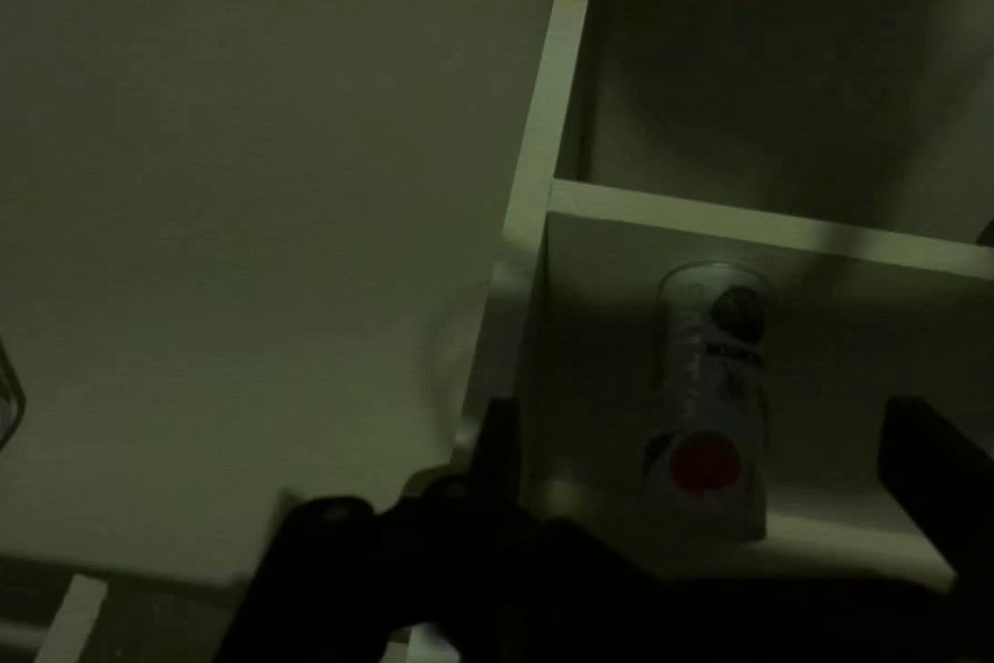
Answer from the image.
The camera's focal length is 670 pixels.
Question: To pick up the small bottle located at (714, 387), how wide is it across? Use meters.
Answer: 0.035 m

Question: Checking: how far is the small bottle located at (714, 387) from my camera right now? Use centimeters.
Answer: That's 22.2 cm.

